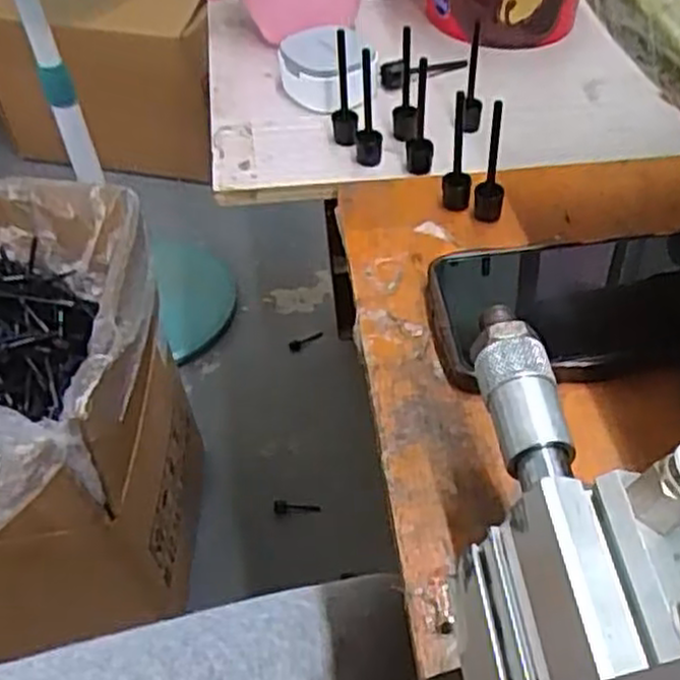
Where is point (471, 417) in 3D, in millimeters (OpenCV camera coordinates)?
(54, 32, 313)

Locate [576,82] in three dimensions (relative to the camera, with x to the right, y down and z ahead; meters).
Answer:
(0.154, -0.167, 0.496)

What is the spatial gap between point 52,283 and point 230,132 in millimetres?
523

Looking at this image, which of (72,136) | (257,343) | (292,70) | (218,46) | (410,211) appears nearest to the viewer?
(410,211)

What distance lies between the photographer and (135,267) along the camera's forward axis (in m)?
0.793

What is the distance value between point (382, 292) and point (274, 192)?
0.103 m

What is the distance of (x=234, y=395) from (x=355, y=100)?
839mm

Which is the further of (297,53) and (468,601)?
(297,53)

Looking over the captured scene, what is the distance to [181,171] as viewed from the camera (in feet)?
5.262

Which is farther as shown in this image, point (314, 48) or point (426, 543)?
point (314, 48)

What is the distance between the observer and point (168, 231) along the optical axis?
5.017 ft

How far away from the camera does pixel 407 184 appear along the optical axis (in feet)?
1.391

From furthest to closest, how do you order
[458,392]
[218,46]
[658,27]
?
[218,46] > [458,392] > [658,27]

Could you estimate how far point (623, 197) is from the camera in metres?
0.413

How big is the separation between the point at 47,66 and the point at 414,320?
882mm

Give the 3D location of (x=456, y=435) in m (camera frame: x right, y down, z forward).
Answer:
(0.048, 0.039, 0.309)

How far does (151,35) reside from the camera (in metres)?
1.390

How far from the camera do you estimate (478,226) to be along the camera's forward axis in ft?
1.284

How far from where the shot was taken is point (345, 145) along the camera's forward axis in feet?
1.479

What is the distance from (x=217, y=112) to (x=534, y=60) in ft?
0.708

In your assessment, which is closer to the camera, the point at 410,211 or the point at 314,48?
the point at 410,211

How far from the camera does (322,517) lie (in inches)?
43.40

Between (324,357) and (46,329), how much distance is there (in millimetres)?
520
